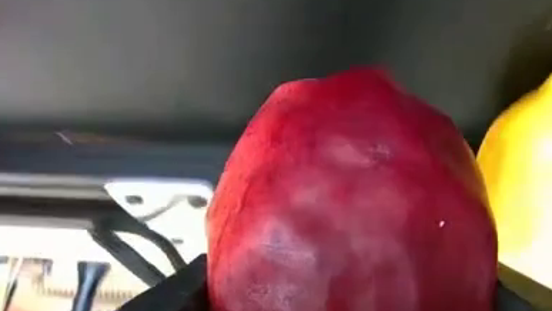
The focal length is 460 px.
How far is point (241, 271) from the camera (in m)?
0.084
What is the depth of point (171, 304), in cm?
7.6
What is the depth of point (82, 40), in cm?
15.4
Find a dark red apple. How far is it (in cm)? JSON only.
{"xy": [345, 283], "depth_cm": 7.9}
